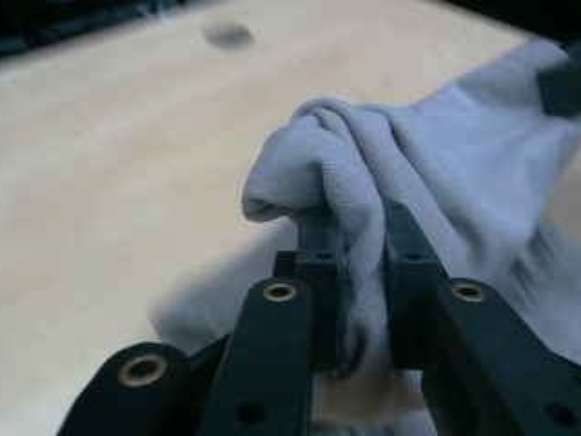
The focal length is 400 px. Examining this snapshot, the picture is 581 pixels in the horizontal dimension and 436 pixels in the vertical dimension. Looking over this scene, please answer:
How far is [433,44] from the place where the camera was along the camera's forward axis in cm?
41.5

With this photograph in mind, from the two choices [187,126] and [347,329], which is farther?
[187,126]

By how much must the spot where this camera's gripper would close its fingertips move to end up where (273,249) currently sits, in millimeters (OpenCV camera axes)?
(-27, 12, 127)

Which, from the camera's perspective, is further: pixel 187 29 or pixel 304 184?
pixel 187 29

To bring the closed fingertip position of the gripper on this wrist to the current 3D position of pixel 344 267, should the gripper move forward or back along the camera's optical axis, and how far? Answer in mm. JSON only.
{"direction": "back", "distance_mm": 29}

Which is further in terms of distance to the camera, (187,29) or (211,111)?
(187,29)

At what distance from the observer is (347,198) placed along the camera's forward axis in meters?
0.091

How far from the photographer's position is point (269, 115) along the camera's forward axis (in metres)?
0.331

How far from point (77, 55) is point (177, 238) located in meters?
0.268

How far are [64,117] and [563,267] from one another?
1.245 ft

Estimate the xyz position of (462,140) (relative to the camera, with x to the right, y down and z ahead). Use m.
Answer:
(0.074, -0.033, 0.166)

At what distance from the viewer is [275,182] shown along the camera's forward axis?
9.8 centimetres

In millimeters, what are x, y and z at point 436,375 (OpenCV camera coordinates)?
(27, 29, 71)

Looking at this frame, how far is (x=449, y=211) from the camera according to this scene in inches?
5.15

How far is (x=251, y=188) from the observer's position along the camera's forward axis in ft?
0.330

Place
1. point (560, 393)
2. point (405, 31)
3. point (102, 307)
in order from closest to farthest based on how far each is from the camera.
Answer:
point (560, 393)
point (102, 307)
point (405, 31)

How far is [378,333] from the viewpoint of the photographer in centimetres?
8.0

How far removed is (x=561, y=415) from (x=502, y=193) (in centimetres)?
11.9

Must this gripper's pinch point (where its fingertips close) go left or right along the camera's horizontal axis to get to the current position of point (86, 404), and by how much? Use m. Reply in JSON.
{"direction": "left", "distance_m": 0.044}

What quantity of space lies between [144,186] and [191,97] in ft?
0.364

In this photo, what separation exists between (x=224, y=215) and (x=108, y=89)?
0.190 m

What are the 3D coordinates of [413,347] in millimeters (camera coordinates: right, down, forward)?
(25, 27, 79)

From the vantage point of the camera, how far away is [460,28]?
44.1 centimetres

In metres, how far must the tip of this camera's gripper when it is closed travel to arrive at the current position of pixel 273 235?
0.137

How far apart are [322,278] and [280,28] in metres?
0.426

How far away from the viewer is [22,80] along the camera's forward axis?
0.367 metres

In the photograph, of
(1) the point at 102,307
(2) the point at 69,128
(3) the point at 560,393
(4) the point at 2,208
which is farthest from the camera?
(2) the point at 69,128
